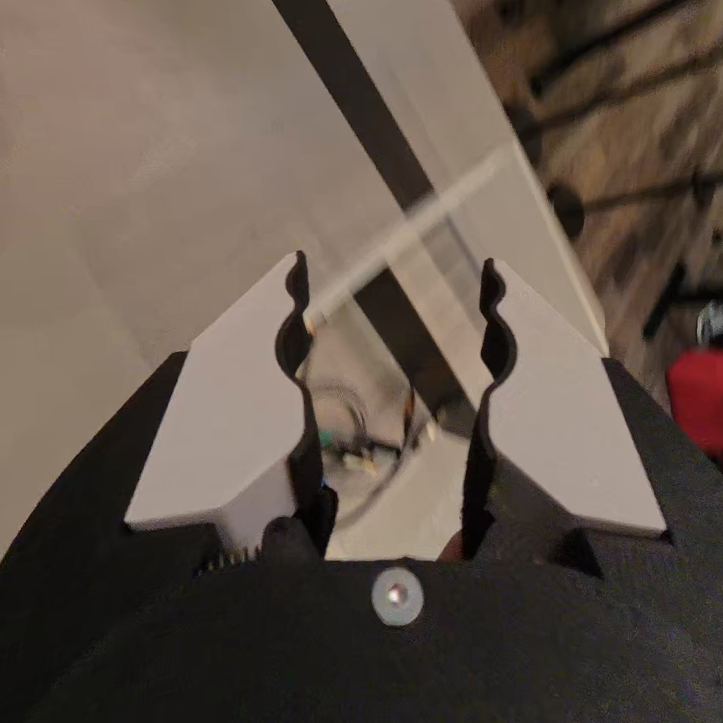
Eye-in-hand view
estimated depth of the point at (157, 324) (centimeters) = 29.3
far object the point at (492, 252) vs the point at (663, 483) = point at (492, 252)
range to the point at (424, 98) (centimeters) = 37.6
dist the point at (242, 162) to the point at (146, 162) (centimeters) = 6.2
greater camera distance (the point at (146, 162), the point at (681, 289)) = point at (681, 289)
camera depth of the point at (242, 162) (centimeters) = 30.5
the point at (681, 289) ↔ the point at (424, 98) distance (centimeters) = 247.8
